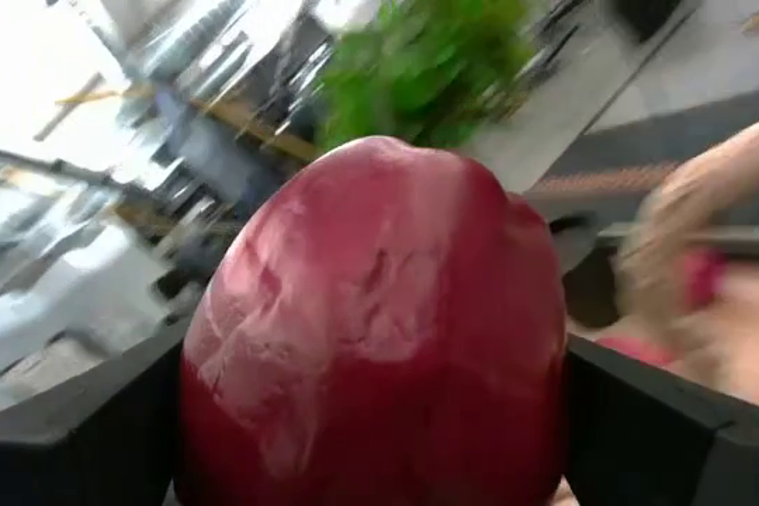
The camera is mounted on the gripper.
**Are the gripper fingertips closer than 7 cm to the glossy red pepper seen at x=375, y=342? Answer yes or no.**
yes

